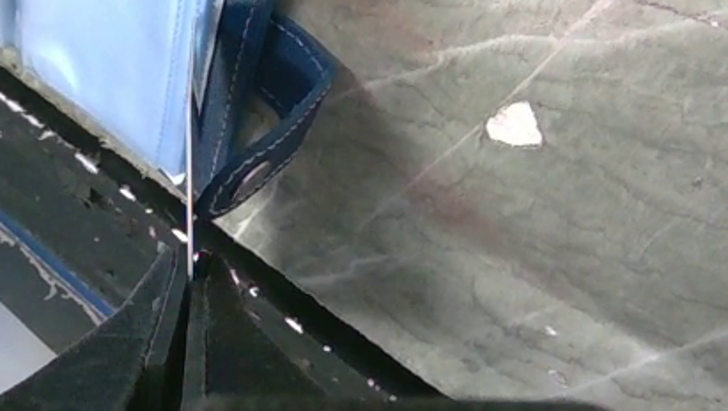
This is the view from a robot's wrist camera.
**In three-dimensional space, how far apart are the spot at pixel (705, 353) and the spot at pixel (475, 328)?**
4.4 centimeters

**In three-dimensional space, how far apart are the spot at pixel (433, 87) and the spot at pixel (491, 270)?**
3.9 centimeters

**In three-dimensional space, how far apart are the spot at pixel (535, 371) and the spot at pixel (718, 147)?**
6.2 centimeters

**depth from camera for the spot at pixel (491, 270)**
16.0 centimeters

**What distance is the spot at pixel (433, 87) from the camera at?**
14.6 centimeters

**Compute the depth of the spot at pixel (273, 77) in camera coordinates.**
16.1 centimeters

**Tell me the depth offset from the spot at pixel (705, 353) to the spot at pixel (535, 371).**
2.3 centimeters

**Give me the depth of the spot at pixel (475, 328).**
17.0 centimeters

